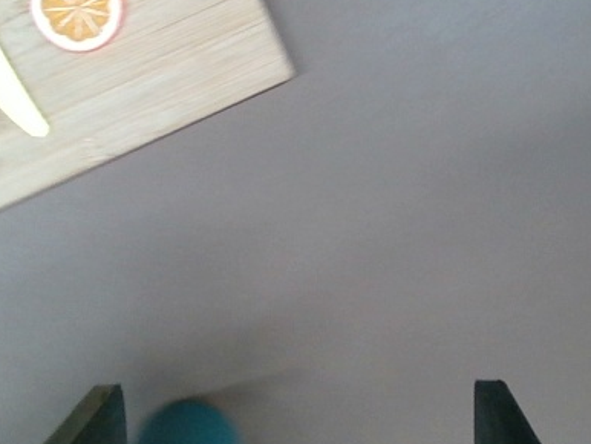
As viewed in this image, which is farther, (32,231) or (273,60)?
(32,231)

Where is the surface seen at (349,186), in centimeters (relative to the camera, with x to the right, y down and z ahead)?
(3.9, -2.6, 42.1)

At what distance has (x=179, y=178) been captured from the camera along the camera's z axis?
1.377 ft

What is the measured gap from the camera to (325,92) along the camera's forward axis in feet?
1.34

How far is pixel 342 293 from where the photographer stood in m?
0.44

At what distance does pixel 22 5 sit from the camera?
38.1cm

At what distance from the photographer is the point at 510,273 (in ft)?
1.42

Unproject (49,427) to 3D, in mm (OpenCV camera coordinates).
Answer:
(-178, 149, 456)

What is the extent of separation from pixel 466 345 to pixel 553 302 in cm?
7.3

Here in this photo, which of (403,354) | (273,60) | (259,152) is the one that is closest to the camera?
(273,60)

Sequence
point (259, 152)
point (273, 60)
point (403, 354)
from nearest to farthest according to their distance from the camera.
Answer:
1. point (273, 60)
2. point (259, 152)
3. point (403, 354)

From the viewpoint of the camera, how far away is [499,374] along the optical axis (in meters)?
0.45

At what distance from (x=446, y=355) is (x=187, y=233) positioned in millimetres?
211

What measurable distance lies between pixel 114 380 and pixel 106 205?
12.8 cm

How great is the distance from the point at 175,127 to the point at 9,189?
0.386 feet

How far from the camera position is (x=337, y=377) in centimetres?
44.8

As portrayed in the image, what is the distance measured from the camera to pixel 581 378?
44.6 centimetres

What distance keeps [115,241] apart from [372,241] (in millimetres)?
182

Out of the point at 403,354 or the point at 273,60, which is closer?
the point at 273,60

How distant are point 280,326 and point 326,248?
0.07 meters

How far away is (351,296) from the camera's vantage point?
1.432 ft

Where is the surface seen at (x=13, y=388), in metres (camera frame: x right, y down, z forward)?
(-0.202, 0.118, 0.449)
